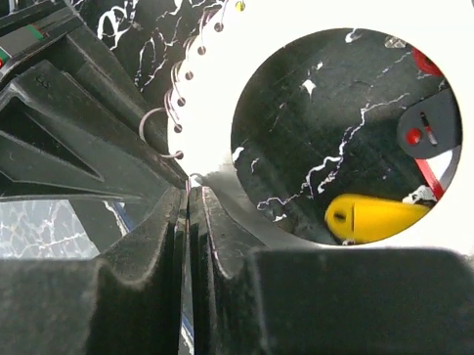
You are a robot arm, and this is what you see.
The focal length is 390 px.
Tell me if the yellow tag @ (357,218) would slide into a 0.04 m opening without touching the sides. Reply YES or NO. YES.
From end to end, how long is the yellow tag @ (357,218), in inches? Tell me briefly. Lengthwise, the yellow tag @ (357,218) comes in at around 1.4 in.
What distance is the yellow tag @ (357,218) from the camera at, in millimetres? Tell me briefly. The yellow tag @ (357,218) lies at roughly 171 mm from the camera.
